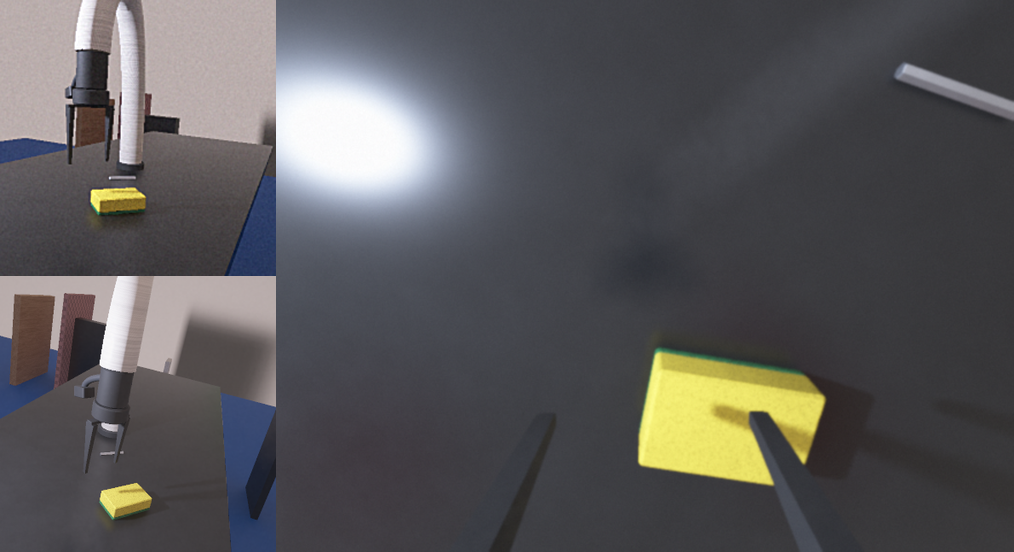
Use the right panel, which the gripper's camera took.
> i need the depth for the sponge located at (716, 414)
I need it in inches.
8.2 in
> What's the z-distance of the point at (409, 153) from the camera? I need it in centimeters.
20.6 cm
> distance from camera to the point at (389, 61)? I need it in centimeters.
19.6 cm
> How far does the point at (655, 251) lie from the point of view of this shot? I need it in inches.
8.6 in
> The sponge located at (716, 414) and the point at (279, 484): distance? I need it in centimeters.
31.3 cm
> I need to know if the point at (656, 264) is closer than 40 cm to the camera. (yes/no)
yes
